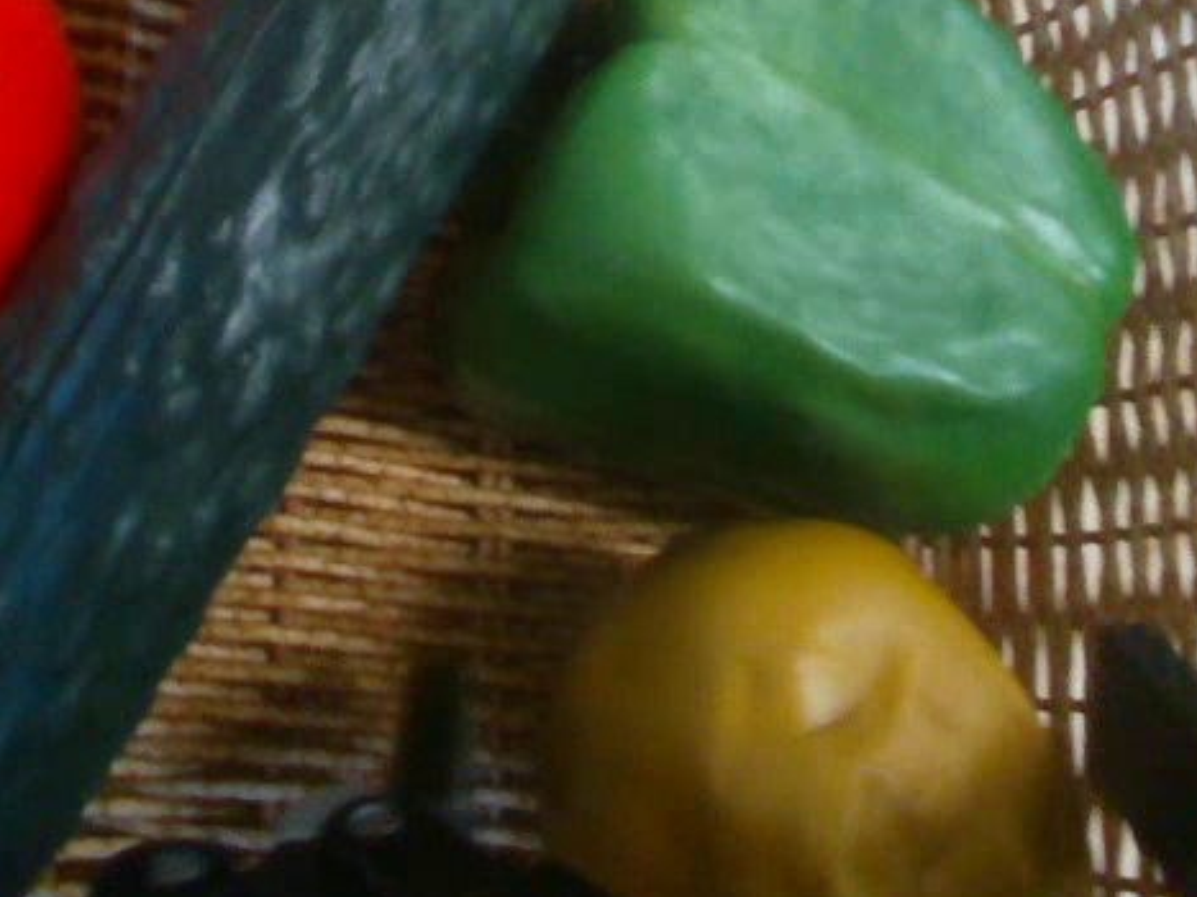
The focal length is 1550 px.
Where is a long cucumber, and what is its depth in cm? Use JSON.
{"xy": [160, 442], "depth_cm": 16.4}
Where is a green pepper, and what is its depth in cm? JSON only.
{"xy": [798, 211], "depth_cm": 17.8}
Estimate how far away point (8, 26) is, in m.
0.173
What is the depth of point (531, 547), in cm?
23.4
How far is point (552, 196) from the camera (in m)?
0.175
